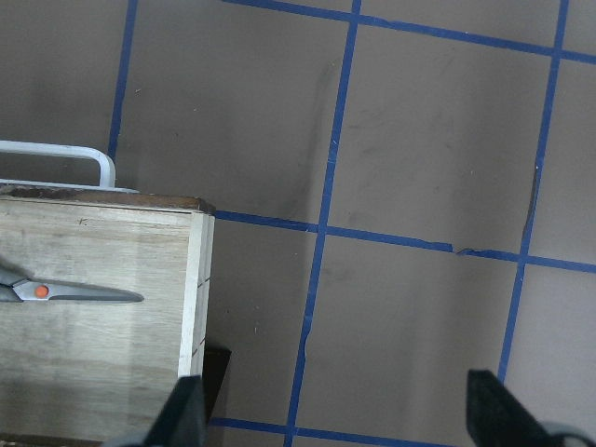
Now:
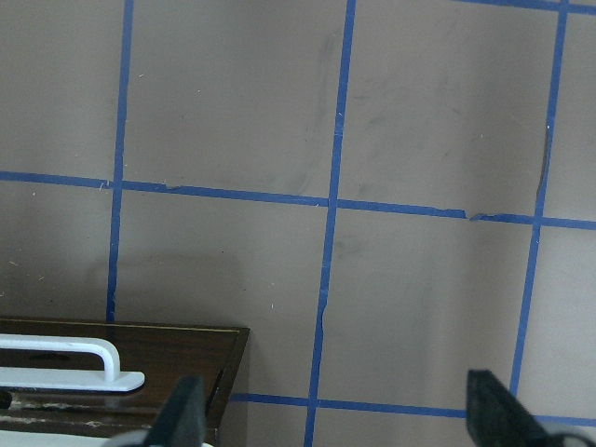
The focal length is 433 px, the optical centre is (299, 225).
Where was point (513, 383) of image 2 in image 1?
hidden
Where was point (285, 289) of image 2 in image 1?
[269, 313]
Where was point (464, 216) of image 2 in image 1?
[451, 250]
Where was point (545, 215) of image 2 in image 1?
[530, 253]
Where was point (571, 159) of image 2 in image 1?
[557, 200]
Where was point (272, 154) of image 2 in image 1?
[264, 177]
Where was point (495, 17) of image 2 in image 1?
[491, 57]
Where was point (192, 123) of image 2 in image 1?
[186, 141]
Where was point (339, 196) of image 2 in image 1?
[329, 223]
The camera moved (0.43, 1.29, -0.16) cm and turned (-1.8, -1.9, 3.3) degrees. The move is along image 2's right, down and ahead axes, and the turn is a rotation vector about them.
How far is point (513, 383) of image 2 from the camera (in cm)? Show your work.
Match in image 1: hidden, so can't triangulate
Depth ≈ 51.3 cm
